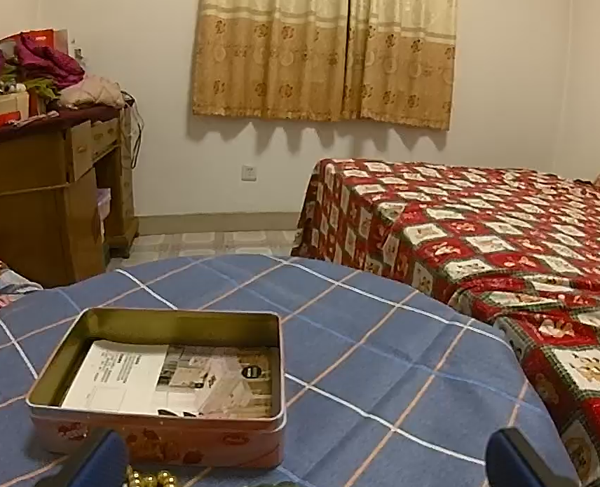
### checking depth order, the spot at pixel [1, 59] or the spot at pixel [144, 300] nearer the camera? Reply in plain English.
That's the spot at pixel [144, 300].

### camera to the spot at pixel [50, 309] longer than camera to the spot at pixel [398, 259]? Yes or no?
no

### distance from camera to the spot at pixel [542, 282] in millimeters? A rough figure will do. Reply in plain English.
Roughly 600 mm.

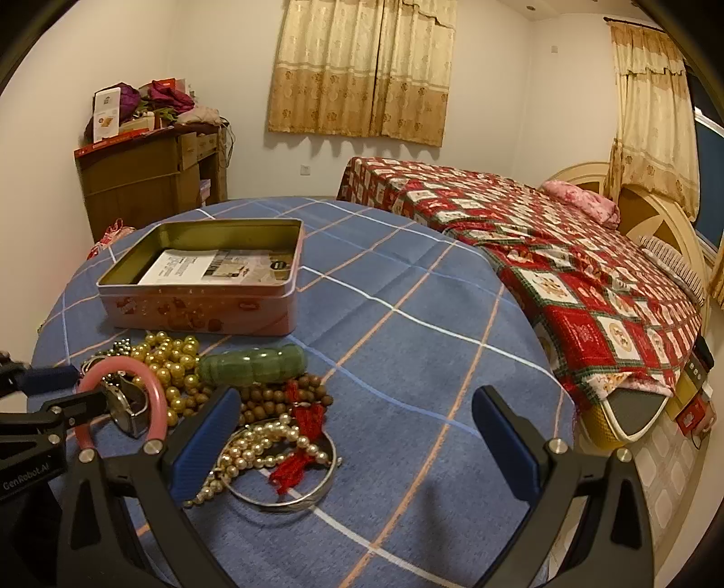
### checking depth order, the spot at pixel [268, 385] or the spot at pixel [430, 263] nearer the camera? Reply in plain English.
That's the spot at pixel [268, 385].

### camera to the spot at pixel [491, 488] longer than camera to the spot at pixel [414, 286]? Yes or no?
no

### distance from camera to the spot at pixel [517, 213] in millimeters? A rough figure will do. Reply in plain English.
Roughly 696 mm.

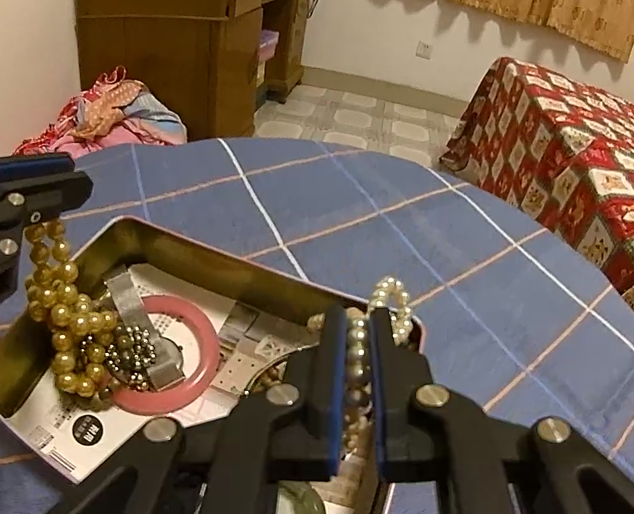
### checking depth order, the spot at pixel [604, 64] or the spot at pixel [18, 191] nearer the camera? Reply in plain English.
That's the spot at pixel [18, 191].

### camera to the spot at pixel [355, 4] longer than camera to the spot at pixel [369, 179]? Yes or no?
yes

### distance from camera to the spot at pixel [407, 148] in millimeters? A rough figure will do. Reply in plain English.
Roughly 1745 mm.

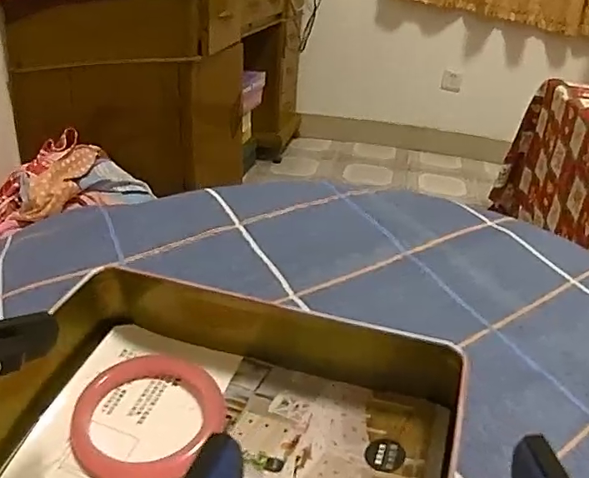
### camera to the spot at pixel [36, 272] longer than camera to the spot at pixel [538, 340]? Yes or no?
yes

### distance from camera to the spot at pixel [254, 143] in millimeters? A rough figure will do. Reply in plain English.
Roughly 2043 mm.

